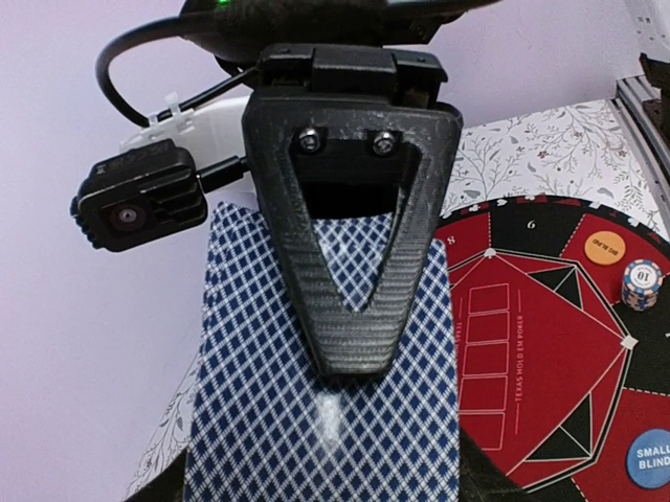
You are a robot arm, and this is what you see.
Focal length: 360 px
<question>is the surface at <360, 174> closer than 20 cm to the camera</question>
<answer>yes</answer>
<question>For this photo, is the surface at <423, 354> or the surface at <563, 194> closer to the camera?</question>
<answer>the surface at <423, 354></answer>
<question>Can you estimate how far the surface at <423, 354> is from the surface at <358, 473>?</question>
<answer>~3.0 cm</answer>
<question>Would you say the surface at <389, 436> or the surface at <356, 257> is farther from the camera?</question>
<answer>the surface at <356, 257></answer>
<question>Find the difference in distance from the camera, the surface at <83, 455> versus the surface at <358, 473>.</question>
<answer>~33.0 cm</answer>
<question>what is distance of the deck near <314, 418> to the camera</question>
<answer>~6.6 cm</answer>
